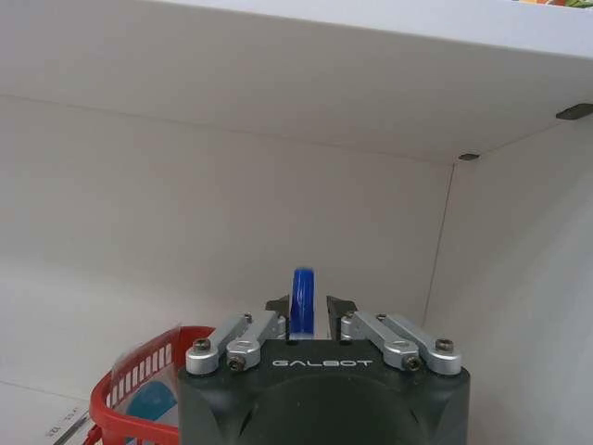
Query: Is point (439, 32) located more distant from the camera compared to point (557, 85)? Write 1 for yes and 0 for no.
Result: 0
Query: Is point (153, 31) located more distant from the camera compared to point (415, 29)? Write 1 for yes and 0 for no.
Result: 1
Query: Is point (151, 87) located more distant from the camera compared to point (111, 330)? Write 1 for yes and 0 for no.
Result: 0
